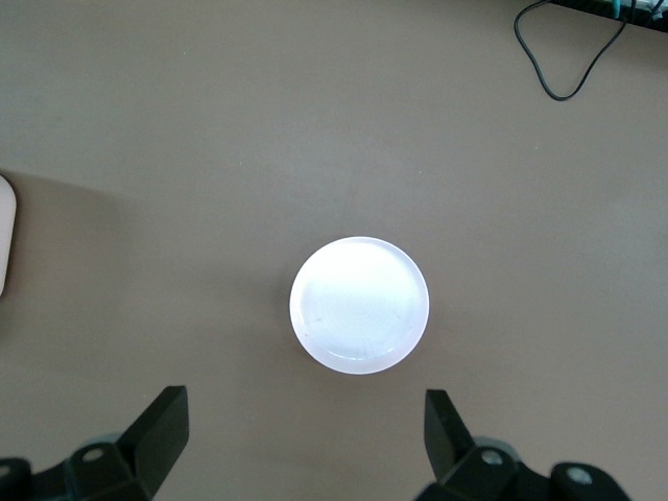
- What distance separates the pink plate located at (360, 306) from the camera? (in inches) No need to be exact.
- The camera is 21in from the pink plate located at (360, 306).
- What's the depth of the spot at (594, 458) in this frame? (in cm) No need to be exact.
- About 57cm from the camera.
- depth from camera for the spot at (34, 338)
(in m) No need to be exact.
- Maybe 0.55m.
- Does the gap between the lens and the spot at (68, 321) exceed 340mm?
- Yes.
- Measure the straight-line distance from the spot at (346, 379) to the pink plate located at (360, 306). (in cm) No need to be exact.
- About 11cm, straight-line.
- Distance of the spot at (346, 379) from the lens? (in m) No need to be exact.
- The camera is 0.56m from the spot at (346, 379).
